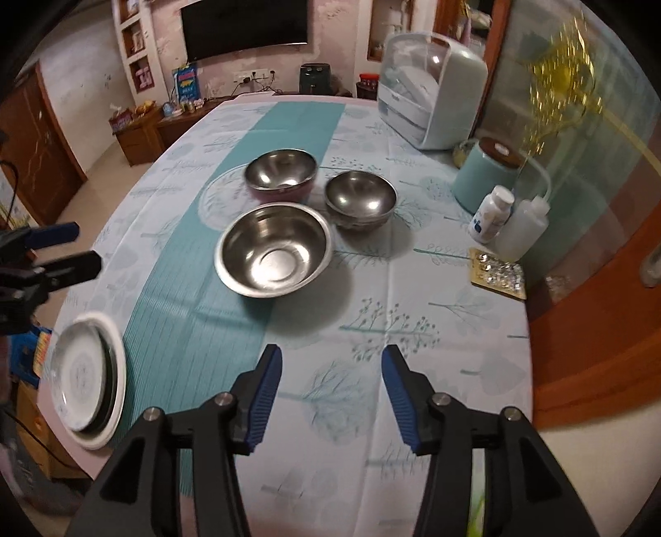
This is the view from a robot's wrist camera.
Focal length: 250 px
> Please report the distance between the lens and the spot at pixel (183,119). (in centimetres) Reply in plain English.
Along the camera's viewing axis, the spot at pixel (183,119) is 153.3 centimetres out.
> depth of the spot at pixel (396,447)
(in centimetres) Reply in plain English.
In camera coordinates, the spot at pixel (396,447) has a depth of 23.6 centimetres.
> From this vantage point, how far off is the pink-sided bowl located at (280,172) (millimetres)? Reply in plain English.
Seen from the camera, the pink-sided bowl located at (280,172) lies at a depth of 399 millimetres.
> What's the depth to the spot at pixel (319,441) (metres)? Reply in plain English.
Looking through the camera, the spot at pixel (319,441) is about 0.240 metres away.
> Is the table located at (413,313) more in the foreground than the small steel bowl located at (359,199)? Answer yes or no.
yes
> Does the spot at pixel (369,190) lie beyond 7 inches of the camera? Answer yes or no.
yes
